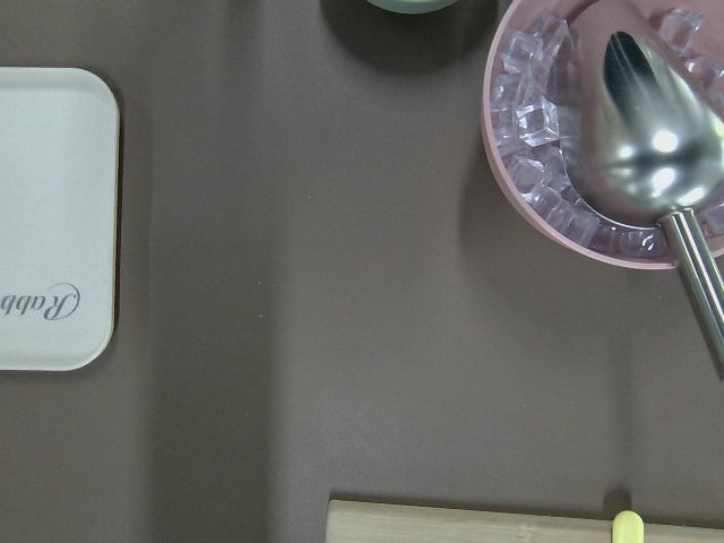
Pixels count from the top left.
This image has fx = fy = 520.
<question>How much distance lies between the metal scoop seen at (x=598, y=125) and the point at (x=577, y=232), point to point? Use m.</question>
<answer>Roughly 0.066 m.</answer>
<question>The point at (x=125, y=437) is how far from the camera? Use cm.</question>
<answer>Roughly 39.0 cm.</answer>
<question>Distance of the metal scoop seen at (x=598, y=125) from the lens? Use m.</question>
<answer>Roughly 0.316 m.</answer>
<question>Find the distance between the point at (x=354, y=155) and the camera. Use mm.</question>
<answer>Roughly 401 mm.</answer>
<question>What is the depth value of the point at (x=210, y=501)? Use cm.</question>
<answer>Roughly 39.1 cm.</answer>
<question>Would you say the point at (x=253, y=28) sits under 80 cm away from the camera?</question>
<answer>Yes.</answer>
